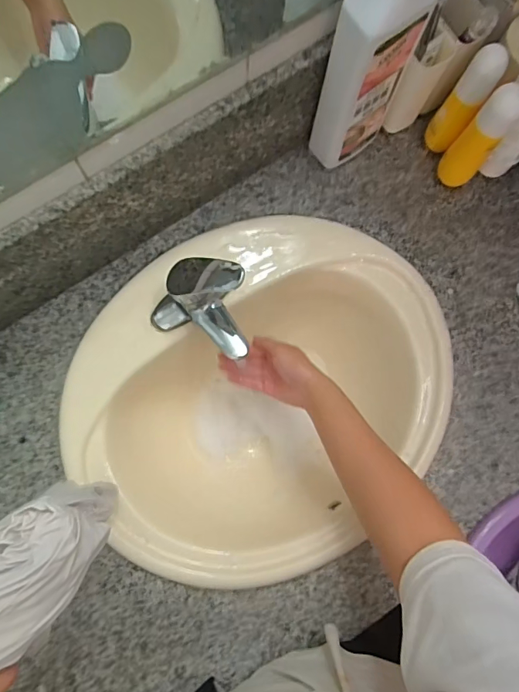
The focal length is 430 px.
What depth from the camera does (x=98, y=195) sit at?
1.540 feet

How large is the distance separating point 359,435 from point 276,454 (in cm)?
24.5

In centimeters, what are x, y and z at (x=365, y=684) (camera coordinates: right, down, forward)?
(11.2, 35.9, 42.4)

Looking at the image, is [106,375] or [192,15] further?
[192,15]

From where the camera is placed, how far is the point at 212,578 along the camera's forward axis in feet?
1.722

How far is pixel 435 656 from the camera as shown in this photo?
27.4 cm

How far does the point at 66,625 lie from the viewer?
507 millimetres

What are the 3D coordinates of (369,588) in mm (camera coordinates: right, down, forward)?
(146, 323, 544)

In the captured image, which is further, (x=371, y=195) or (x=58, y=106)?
(x=371, y=195)

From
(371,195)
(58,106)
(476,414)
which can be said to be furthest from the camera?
(371,195)

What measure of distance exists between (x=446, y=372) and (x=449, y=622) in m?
0.353

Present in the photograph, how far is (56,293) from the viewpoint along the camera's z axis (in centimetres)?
57.8

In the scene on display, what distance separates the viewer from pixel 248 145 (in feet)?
1.867

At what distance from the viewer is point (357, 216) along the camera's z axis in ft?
2.096

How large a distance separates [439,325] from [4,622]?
561mm

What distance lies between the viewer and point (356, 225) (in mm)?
637

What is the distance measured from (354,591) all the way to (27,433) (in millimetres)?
479

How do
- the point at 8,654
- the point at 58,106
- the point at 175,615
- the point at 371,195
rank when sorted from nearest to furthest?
the point at 8,654, the point at 58,106, the point at 175,615, the point at 371,195

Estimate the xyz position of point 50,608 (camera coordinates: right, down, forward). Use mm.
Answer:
(-140, 176, 269)

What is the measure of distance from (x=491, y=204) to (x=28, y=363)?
69.3 centimetres

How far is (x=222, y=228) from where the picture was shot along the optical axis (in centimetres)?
62.1

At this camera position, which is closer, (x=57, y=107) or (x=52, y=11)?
(x=57, y=107)

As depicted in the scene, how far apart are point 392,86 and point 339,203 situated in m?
0.147
